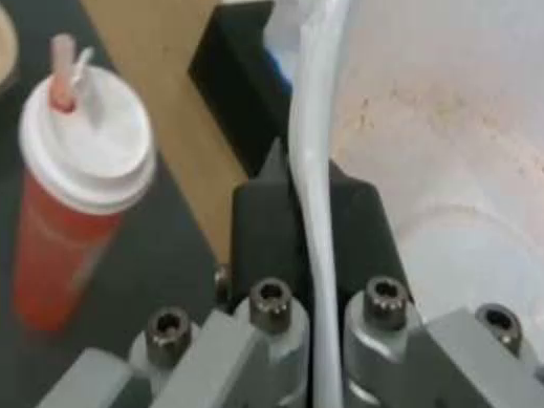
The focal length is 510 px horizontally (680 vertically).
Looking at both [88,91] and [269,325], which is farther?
[88,91]

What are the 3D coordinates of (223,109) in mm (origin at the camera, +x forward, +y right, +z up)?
(681, -67, 96)

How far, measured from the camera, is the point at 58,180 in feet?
1.026

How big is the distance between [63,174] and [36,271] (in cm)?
10.7

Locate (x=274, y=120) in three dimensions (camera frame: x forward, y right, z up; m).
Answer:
(0.630, 0.001, 0.078)

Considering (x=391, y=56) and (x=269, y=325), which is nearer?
(x=269, y=325)

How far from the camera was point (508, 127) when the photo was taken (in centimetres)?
20.6

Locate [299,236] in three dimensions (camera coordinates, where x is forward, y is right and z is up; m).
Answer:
(0.114, 0.006, -0.005)

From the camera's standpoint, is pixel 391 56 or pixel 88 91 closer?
pixel 391 56

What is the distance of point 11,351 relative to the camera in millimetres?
429

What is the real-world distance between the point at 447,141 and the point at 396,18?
46mm

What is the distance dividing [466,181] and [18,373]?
1.254 feet

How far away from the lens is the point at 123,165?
12.85 inches

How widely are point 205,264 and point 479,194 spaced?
406mm

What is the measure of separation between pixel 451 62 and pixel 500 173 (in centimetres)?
4.0

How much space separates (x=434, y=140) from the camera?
0.659 ft

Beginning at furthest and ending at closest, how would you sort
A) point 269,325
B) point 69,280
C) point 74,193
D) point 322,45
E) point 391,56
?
point 69,280 → point 74,193 → point 391,56 → point 322,45 → point 269,325

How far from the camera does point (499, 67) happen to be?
19.8 centimetres

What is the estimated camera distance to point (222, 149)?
0.677 metres

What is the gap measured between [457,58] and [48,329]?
15.45 inches

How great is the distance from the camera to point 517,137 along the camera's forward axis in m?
0.206

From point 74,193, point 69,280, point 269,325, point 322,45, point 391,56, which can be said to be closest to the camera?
point 269,325

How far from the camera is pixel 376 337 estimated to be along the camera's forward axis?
0.093 meters
